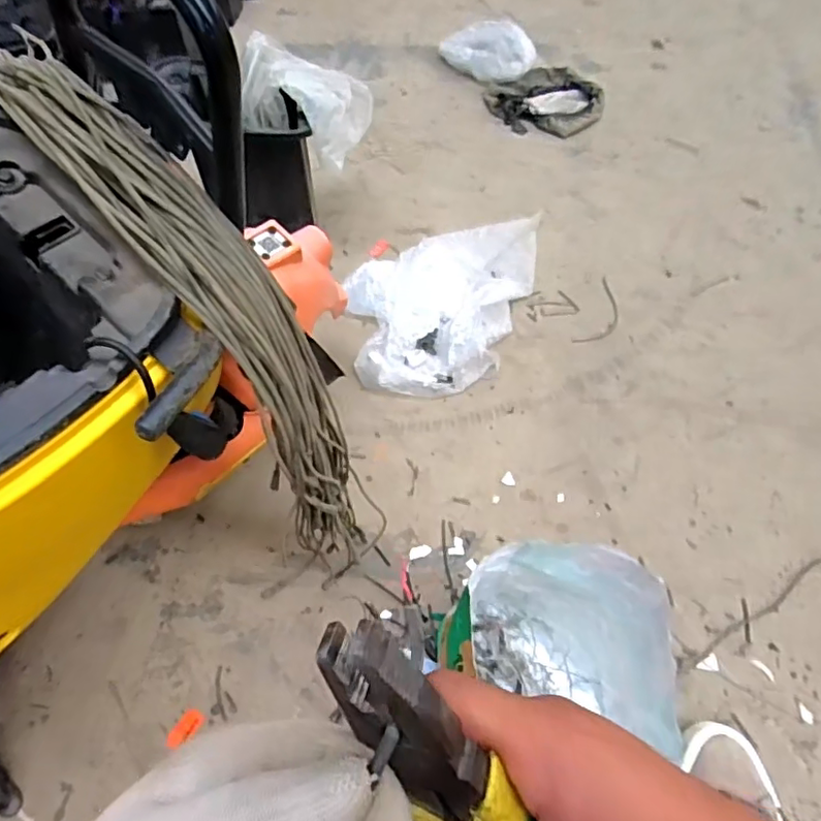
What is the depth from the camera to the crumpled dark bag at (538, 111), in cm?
161.7
